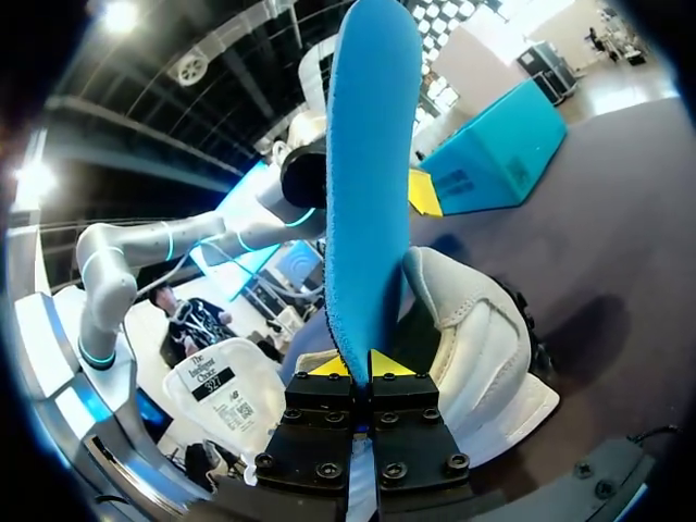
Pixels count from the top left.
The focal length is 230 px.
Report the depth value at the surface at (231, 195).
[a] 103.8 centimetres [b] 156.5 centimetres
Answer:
b
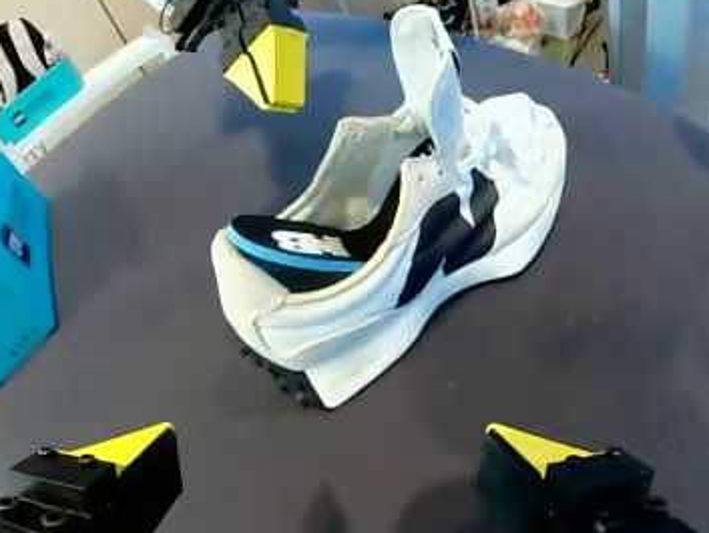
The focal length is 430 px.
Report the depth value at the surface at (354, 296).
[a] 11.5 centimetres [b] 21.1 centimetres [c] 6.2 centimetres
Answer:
b
